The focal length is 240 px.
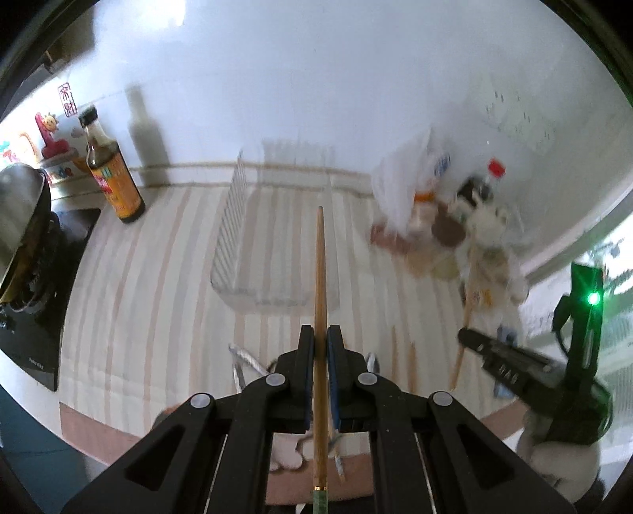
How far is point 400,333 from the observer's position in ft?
1.137

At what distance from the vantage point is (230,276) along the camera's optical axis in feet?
1.104

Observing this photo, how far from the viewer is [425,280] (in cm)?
40.0

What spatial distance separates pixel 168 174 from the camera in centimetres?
37.0

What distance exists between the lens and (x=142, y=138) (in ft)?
0.963

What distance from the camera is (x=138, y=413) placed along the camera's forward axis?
8.54 inches

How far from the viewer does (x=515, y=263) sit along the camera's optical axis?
0.392 meters

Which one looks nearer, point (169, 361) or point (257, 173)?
point (169, 361)

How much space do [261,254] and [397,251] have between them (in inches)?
9.01

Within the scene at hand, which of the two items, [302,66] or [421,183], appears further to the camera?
[421,183]

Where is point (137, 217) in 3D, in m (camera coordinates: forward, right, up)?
(0.343, -0.327, 0.094)

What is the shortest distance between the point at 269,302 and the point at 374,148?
30.0 centimetres

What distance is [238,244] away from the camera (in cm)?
36.2

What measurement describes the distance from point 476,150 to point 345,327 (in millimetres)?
400

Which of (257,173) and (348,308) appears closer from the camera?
(348,308)

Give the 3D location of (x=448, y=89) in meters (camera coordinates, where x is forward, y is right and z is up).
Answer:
(0.250, 0.193, 0.269)

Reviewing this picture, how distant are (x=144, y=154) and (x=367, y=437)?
0.588 metres

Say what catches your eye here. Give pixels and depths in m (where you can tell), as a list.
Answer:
- darker chopstick (320, 277)
- striped tablecloth (158, 277): 0.312 m
- red seal-style sign (65, 99)
- wire rack (237, 221)
